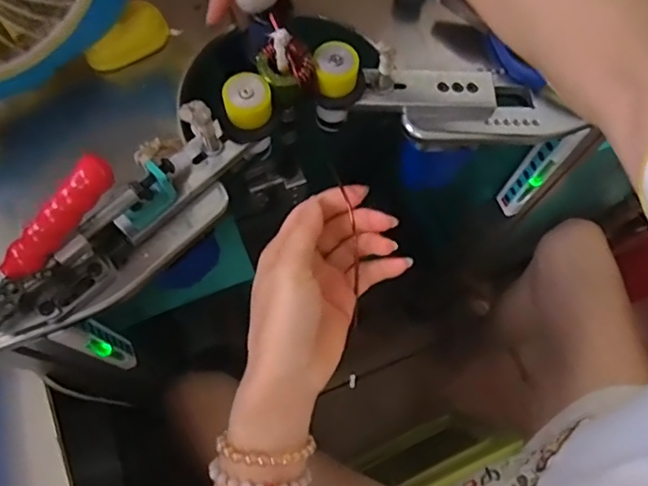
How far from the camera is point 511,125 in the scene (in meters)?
0.45

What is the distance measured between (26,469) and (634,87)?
1.716 ft

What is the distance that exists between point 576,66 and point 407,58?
16.7 cm

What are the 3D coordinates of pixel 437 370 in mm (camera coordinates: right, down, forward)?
(253, 286, 1224)

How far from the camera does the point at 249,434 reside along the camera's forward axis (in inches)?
12.78

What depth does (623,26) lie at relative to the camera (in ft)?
1.03

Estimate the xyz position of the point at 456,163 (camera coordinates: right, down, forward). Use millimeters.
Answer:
(126, -75, 518)

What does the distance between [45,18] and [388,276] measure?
0.971 feet

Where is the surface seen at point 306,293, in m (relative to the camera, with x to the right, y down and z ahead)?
(-0.011, 0.030, 0.330)

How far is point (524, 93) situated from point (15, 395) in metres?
0.50

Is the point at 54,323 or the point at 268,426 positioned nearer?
the point at 268,426

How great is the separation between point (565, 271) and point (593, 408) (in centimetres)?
18.5

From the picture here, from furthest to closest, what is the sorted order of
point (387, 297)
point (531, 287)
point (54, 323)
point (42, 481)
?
1. point (387, 297)
2. point (531, 287)
3. point (42, 481)
4. point (54, 323)

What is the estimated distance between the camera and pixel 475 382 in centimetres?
117.5

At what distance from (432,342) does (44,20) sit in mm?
977

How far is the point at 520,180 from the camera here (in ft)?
1.94

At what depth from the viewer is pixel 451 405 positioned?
1.23 m

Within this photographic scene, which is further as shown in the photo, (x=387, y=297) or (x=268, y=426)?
(x=387, y=297)

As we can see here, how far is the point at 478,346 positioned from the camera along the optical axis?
112.2 centimetres

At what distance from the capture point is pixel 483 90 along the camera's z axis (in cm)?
45.3

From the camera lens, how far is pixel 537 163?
0.55m

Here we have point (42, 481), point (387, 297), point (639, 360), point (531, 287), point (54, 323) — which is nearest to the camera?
point (54, 323)

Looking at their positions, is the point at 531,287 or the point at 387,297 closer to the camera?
the point at 531,287
